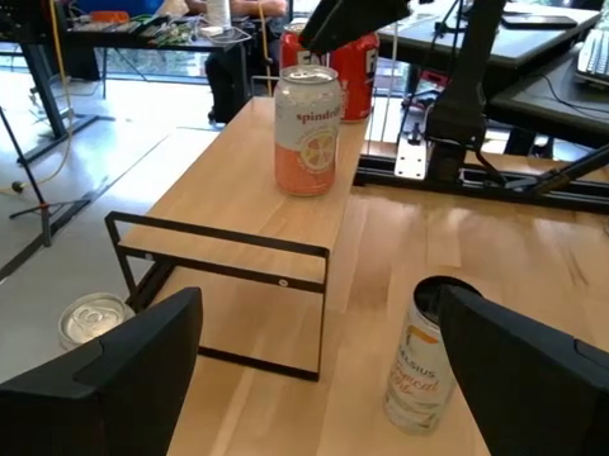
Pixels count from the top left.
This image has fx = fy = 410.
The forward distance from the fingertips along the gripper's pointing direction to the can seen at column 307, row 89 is 0.280 metres.
